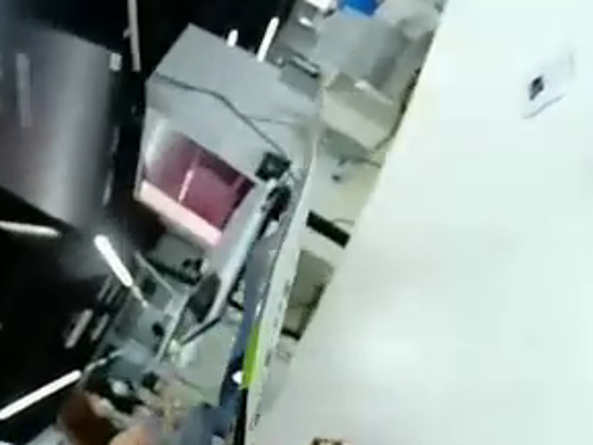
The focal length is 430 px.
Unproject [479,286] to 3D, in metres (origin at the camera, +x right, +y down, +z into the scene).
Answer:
(0.128, 0.040, 0.281)

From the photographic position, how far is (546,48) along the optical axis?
1.112 ft

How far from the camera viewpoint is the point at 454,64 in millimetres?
591

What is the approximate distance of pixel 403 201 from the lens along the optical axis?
51.2cm

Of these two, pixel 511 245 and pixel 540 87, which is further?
pixel 540 87

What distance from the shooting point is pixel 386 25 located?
8.302ft

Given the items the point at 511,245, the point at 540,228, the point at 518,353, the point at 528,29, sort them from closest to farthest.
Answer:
1. the point at 518,353
2. the point at 540,228
3. the point at 511,245
4. the point at 528,29

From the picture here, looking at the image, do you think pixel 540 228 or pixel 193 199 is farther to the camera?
pixel 193 199

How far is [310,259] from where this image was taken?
2.11 meters

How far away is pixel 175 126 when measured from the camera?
68.2 centimetres

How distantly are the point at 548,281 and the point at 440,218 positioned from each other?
0.18 meters

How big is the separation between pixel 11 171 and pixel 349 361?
2.978 feet

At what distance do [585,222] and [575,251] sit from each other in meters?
0.02

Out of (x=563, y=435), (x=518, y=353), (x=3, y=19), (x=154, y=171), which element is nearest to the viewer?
(x=563, y=435)

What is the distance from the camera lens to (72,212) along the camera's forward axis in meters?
0.93

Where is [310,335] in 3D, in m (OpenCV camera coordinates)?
(0.021, 0.145, 0.551)

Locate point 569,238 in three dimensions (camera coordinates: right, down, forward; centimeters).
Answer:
(15.9, 0.4, 21.6)

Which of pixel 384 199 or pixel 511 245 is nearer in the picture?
pixel 511 245

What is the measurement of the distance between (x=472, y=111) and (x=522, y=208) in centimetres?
20.4

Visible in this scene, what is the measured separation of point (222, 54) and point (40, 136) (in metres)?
4.21

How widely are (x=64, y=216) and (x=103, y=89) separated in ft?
1.62

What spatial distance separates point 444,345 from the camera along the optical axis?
0.913 feet

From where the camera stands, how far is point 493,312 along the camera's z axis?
0.25 meters
